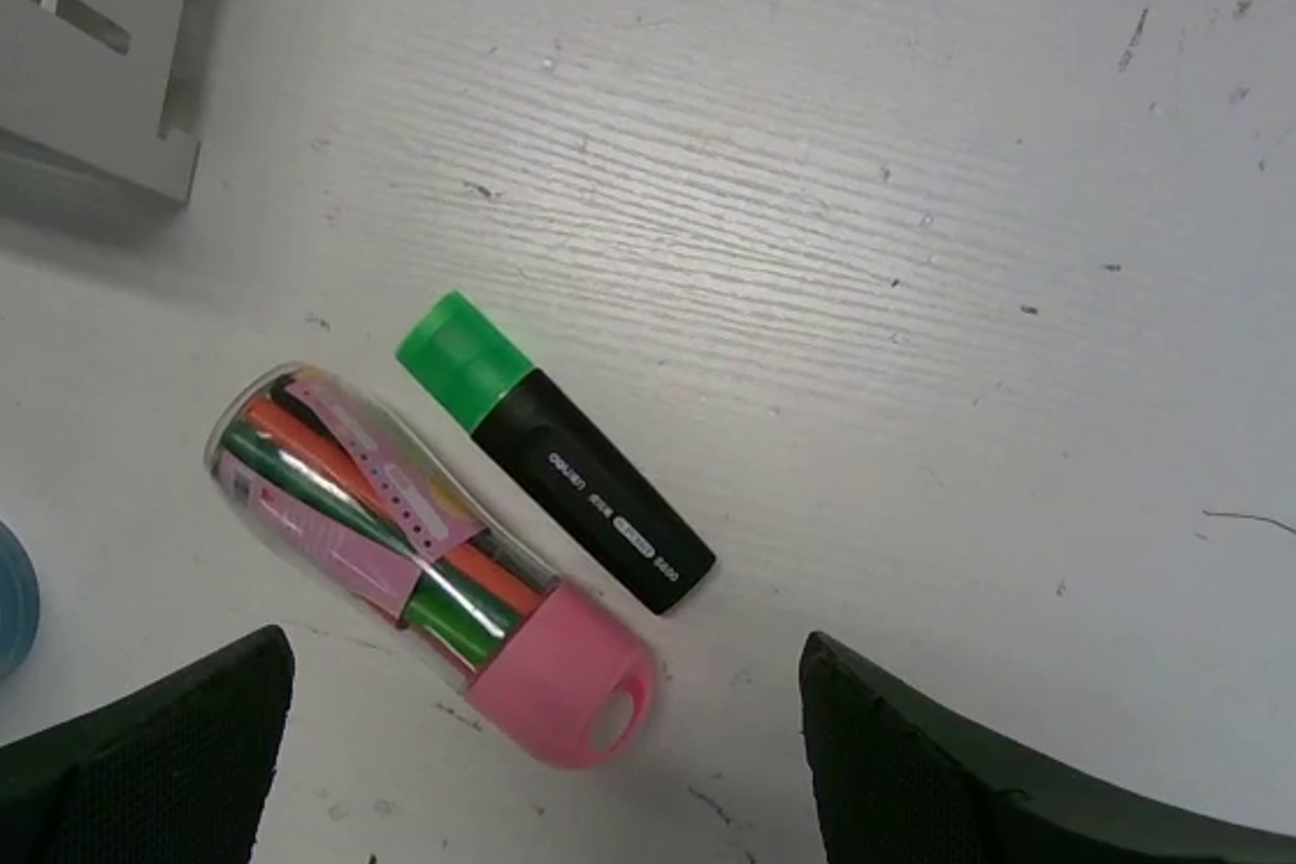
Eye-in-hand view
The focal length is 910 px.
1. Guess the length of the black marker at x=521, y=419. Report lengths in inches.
Maybe 4.1 in.
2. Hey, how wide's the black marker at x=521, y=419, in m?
I'd put it at 0.025 m.
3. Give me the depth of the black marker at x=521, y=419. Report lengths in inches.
The depth is 9.7 in.
